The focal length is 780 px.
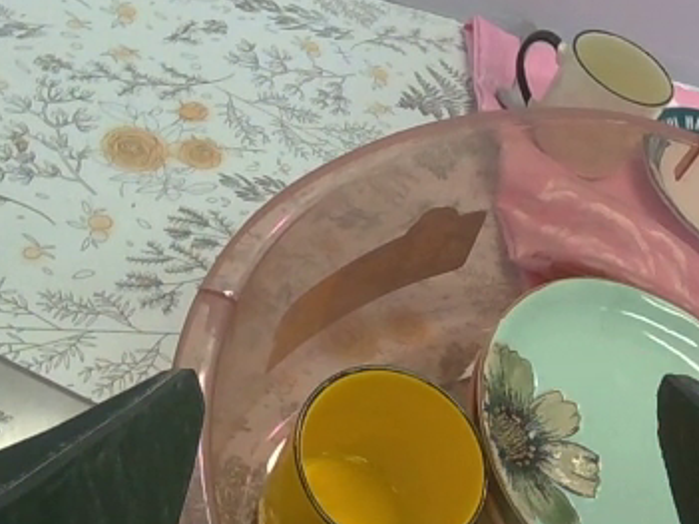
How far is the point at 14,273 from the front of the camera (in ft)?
1.430

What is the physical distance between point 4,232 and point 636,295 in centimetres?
36.0

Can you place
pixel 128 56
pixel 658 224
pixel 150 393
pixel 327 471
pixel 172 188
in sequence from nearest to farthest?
pixel 150 393 < pixel 327 471 < pixel 658 224 < pixel 172 188 < pixel 128 56

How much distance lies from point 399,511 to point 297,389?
0.092m

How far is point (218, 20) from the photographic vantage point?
2.035ft

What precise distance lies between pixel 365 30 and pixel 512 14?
0.171 meters

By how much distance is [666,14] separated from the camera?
2.488 feet

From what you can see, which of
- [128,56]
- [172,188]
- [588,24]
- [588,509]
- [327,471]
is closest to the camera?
[588,509]

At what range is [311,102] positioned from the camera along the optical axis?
0.594 m

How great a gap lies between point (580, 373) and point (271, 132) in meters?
0.278

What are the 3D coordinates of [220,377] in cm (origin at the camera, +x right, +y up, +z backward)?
(-4.2, -3.8, -26.1)

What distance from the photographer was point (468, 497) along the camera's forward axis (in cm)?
33.4

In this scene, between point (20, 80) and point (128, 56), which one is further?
point (128, 56)

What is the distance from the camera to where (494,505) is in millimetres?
350

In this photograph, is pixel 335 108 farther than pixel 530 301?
Yes

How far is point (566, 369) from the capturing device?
1.353 ft

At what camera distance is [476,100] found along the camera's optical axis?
64.1 centimetres

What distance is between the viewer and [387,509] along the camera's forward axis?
389mm

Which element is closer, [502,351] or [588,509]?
[588,509]

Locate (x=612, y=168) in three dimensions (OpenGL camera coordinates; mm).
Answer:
(151, 54, -437)

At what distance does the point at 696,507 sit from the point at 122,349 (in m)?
0.352

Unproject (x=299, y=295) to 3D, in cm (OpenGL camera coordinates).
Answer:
(-2.2, -1.6, -35.8)

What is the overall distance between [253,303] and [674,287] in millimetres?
387
